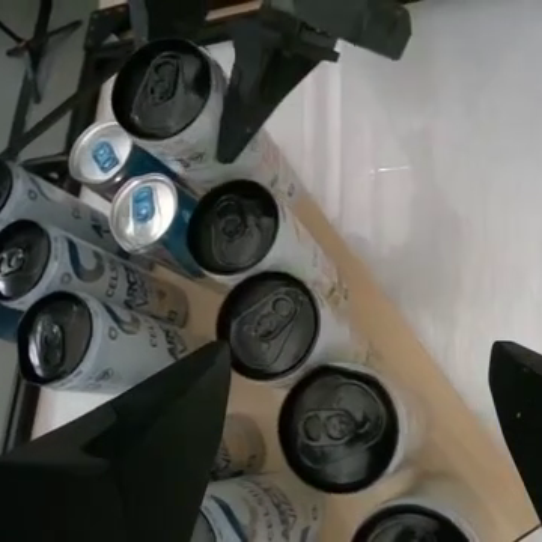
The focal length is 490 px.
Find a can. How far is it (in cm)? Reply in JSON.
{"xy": [91, 347], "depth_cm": 26.3}
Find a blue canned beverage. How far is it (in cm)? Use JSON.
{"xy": [154, 204], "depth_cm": 30.6}
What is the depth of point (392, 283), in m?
0.424
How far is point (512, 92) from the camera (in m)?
0.440
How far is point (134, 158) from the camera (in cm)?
32.3
